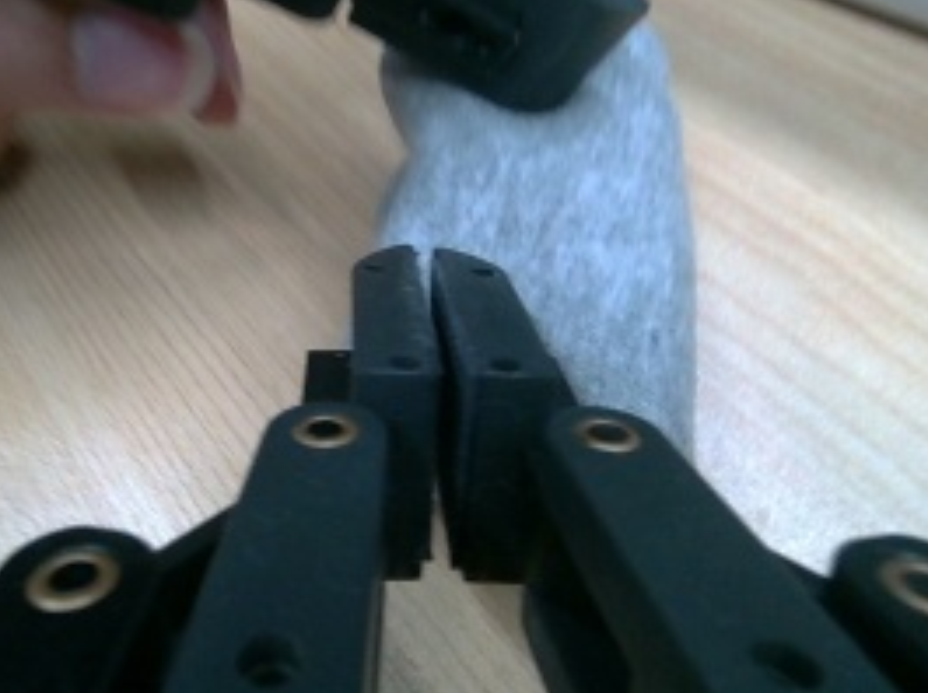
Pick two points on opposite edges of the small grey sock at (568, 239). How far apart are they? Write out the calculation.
Actual size ~ 4.1 cm
Edges: (379, 239), (691, 239)
Size in pixels = 691 - 379 = 312 px
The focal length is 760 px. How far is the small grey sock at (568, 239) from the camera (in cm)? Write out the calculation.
Distance = focal length * actual size / size in pixels = 760 * 4.1 / 312 = 10.0 cm
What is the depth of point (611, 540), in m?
0.057
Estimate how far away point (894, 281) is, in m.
0.125
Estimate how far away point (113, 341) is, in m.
0.143
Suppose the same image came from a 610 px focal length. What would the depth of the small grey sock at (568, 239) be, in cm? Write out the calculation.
Distance = focal length * actual size / size in pixels = 610 * 4.1 / 312 = 8.0 cm
